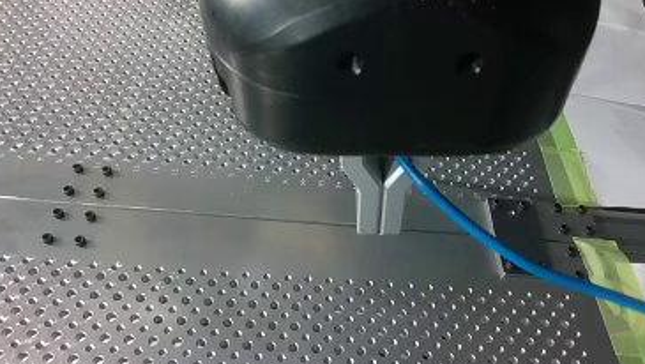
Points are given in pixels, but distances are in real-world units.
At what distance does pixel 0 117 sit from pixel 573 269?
64.7 centimetres

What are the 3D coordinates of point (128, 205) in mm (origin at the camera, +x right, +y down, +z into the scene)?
(-198, 24, 555)

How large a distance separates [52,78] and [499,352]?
593mm

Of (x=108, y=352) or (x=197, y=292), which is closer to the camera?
(x=108, y=352)

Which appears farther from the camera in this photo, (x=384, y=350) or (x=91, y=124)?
(x=91, y=124)

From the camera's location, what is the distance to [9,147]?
1.937 ft

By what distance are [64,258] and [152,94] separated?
24.2cm

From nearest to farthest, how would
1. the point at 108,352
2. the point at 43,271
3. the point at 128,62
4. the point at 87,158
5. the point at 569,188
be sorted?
the point at 108,352 → the point at 43,271 → the point at 87,158 → the point at 569,188 → the point at 128,62

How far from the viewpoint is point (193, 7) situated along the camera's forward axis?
798 mm

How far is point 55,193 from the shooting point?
1.824 feet

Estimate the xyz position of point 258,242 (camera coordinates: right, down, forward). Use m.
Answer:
(-0.064, 0.061, 0.539)

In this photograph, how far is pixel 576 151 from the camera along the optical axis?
676mm

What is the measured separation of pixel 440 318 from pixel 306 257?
143 mm

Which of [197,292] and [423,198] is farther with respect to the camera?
[423,198]

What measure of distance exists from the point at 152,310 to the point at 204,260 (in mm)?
65

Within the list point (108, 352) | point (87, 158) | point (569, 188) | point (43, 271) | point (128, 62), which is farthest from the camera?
point (128, 62)

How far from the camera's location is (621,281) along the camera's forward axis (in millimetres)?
544

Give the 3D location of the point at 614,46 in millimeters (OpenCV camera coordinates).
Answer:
(478, -222, 874)

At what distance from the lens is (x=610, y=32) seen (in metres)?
0.907

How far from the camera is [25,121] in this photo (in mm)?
617

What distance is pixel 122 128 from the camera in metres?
0.626

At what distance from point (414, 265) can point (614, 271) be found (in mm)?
212

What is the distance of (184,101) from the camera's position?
66.6cm
